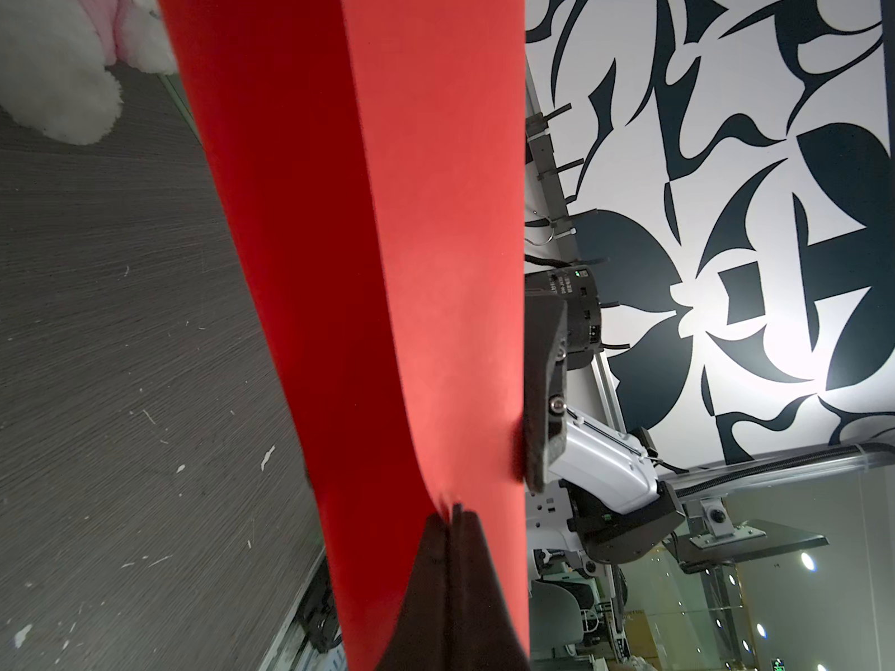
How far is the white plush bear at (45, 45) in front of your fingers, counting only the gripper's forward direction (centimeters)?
Approximately 24.6 cm.
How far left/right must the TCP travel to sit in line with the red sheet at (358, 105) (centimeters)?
Left: 1.4 cm.
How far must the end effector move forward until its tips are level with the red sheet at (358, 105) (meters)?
Approximately 0.008 m.
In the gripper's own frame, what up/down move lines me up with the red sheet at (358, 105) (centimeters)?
Up: 9.0 cm.
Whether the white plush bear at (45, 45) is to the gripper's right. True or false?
False.
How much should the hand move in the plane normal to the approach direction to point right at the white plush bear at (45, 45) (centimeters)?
Left: 27.4 cm and up: 13.1 cm.
